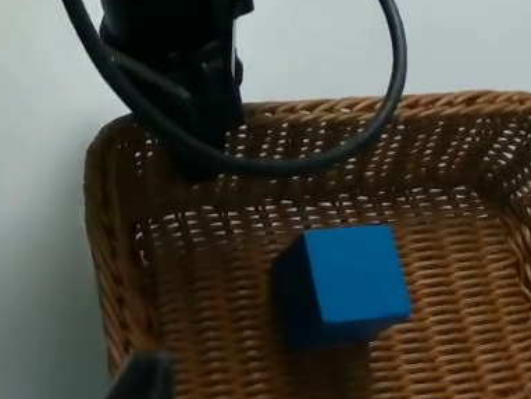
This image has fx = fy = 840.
Can you estimate how wide the blue cube at [338, 280] actually is?

I'd estimate 7.6 cm.

What distance separates the blue cube at [338, 280] from the camera?

44.0 cm from the camera.

How far apart are the basket at [523, 352] and the blue cube at [338, 280] in real space, point to point?

About 14.9 cm, straight-line.

